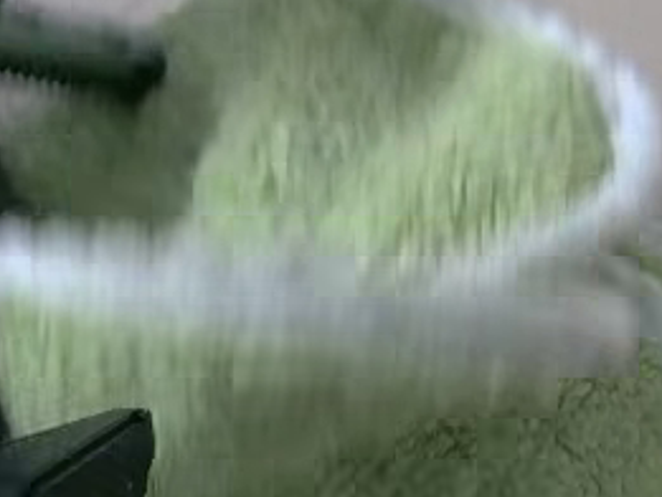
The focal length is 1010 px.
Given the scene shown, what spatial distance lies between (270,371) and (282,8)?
9.9cm

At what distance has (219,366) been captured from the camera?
119mm

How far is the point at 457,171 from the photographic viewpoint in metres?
0.162

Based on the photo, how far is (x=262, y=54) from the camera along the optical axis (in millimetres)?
194

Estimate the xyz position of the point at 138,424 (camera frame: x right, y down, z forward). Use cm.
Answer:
(-1.8, 1.7, 9.6)

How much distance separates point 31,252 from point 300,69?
3.10 inches

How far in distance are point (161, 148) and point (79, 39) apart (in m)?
0.024

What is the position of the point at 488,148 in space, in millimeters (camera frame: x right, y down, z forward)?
(26, -16, 163)

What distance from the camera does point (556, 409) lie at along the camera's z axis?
15.7 centimetres

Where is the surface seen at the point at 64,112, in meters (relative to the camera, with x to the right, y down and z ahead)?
(-0.050, -0.025, 0.193)

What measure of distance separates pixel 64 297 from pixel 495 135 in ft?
0.250

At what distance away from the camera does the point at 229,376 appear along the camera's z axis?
0.120 m

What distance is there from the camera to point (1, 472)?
0.252 feet

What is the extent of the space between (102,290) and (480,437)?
0.067 m

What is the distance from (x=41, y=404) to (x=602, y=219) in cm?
8.2

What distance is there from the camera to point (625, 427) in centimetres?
15.8

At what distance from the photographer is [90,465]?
84mm

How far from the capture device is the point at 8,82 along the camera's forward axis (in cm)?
18.3
